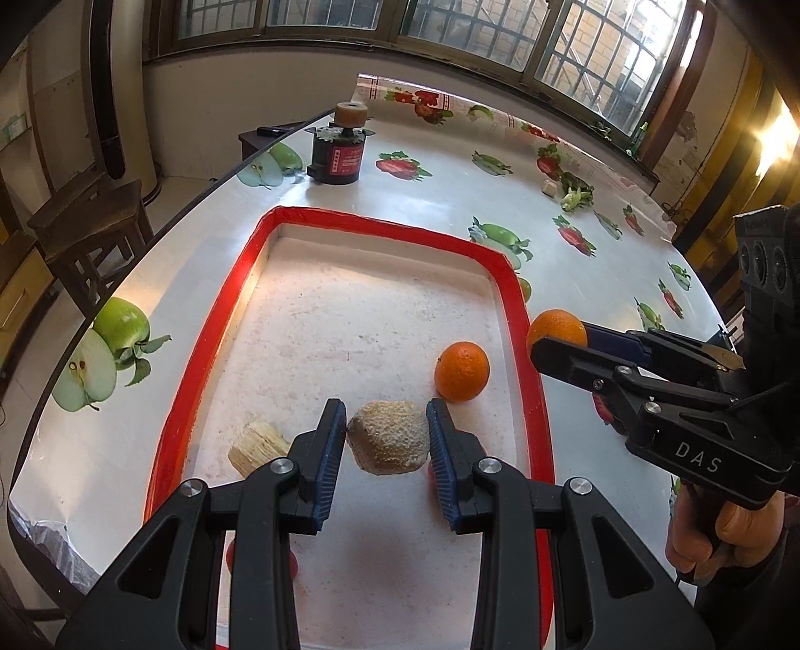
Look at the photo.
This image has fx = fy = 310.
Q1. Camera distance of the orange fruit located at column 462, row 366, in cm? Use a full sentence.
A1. The depth of the orange fruit located at column 462, row 366 is 16.8 centimetres.

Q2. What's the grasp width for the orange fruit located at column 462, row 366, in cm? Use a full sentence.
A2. The span of the orange fruit located at column 462, row 366 from edge to edge is 3.2 centimetres.

